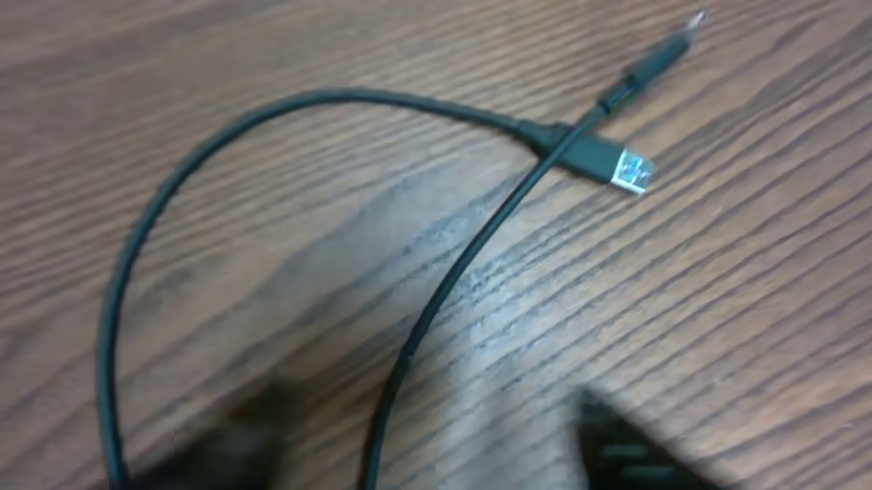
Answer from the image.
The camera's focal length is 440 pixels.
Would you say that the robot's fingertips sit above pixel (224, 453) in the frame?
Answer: Yes.
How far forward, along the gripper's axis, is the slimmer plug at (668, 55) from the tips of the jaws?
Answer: 4.2 inches forward.
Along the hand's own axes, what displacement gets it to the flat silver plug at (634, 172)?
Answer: You'd move 2.7 inches right, 1.1 inches up and 3.1 inches forward.
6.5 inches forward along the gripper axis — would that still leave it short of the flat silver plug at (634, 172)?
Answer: no
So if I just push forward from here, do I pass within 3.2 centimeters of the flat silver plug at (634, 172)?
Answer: no
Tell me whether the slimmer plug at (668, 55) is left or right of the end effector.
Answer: My answer: right.
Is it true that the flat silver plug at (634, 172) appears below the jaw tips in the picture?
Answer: No.
